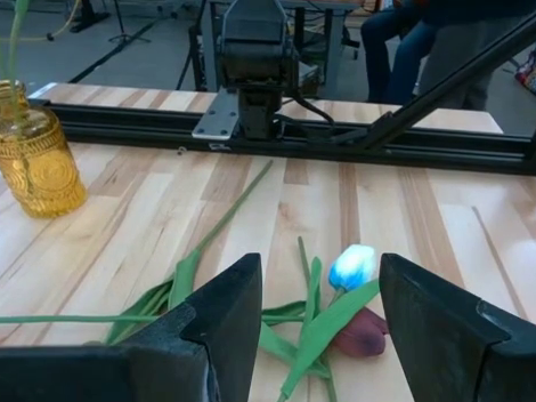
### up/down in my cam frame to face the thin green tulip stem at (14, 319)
Looks like down.

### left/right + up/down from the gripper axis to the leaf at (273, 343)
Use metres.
The gripper should go 0.021 metres to the left and 0.123 metres down.

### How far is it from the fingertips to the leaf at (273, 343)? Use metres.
approx 0.170 metres

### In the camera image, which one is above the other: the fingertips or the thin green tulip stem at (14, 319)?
The fingertips appear above the thin green tulip stem at (14, 319) in the camera image.

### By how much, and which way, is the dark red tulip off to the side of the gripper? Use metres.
Close to 0.039 metres to the right.

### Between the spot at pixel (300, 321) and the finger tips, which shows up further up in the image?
In the image, the finger tips appear further up.

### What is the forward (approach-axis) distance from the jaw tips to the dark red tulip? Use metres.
0.112 metres forward.

